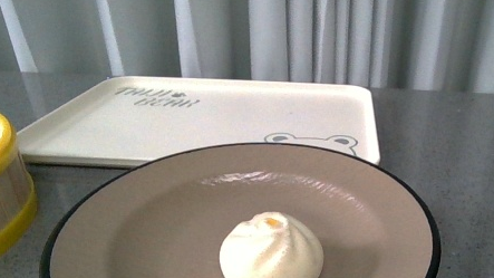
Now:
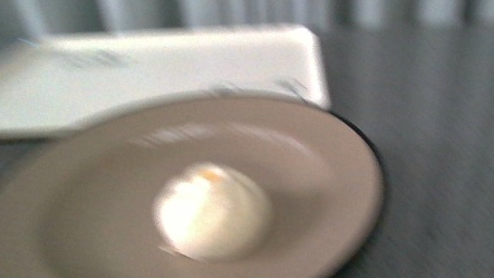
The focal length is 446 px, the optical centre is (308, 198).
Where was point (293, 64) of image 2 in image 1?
[350, 120]
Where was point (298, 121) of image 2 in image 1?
[355, 177]
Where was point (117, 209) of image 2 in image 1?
[177, 242]
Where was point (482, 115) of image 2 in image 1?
out of view
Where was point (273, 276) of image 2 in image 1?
out of view
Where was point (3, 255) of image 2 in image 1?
[77, 273]
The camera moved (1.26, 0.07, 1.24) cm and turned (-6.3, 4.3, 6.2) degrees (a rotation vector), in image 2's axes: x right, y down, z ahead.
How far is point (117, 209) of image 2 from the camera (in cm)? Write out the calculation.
In image 1: (177, 242)
Lens distortion: small
Without the rotation = (177, 242) rotated by (6.3, -4.3, -6.2) degrees = (144, 209)
Parallax in x = 144 - 117 = 27 px
Pixels from centre = 144 - 308 = -164 px
Depth = (focal length * move right - pixels from centre * move ahead) / parallax = (446 * 1.26 - (-164) * 1.24) / 27 = (561.96 - (-203.36)) / 27 = 765.32 / 27 = 28.3 cm
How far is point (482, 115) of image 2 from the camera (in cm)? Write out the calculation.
In image 1: out of view, so can't triangulate
Depth by eye: about 40.1 cm
